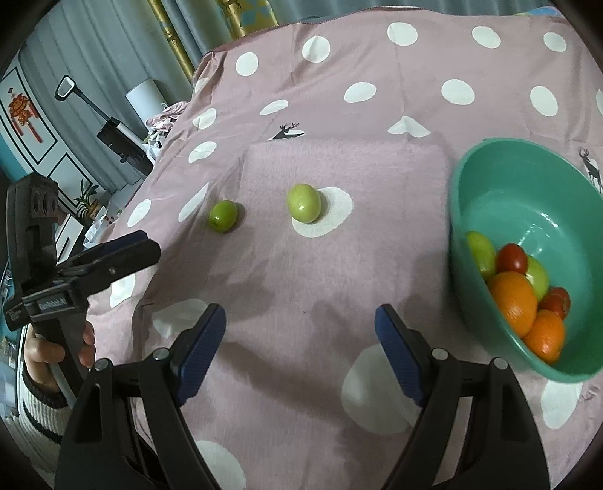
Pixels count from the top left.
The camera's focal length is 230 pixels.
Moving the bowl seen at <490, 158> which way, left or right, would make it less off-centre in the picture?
left
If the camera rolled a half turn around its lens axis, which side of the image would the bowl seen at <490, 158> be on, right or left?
left
